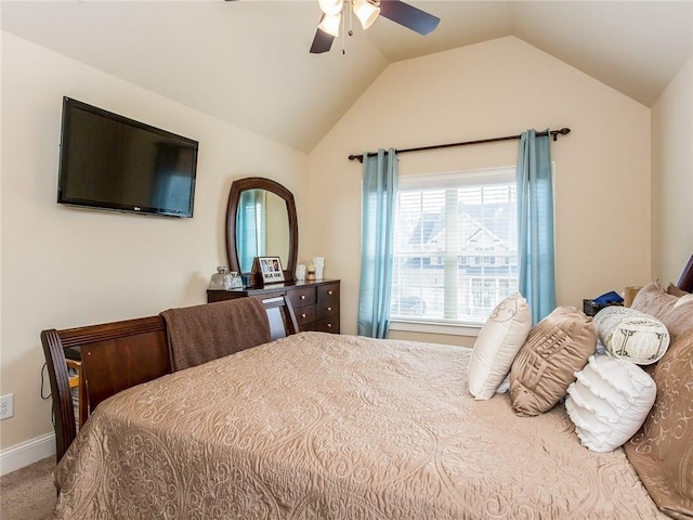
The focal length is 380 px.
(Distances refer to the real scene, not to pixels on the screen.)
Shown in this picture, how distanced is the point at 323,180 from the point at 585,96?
274 cm

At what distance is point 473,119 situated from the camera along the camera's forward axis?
3.85 meters

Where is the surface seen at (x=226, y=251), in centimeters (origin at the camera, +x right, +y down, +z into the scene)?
(-108, -7, 345)

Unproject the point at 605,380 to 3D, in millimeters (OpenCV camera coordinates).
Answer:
(718, 334, 1056)

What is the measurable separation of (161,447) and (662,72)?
3590 mm

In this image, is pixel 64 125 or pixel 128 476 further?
pixel 64 125

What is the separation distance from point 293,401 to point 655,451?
106 centimetres

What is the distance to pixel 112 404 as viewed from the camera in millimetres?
1376

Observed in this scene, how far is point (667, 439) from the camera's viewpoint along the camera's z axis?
0.91 metres

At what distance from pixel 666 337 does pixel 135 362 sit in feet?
6.33

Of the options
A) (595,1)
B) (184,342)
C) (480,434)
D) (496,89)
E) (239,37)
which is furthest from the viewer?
(496,89)

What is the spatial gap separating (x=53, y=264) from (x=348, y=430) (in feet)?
7.00

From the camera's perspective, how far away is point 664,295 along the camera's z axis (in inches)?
63.8

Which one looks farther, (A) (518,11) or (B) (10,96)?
(A) (518,11)

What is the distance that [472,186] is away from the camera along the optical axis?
153 inches

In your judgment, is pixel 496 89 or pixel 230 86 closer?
pixel 230 86

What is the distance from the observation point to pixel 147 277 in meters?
2.80

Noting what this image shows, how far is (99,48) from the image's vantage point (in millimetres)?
2348

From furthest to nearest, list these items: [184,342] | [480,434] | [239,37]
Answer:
1. [239,37]
2. [184,342]
3. [480,434]

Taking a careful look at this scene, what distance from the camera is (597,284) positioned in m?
3.41

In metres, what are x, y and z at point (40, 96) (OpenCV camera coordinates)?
(-1.77, -0.94, 2.21)

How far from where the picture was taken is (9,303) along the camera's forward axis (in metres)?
2.10

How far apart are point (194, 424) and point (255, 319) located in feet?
3.68
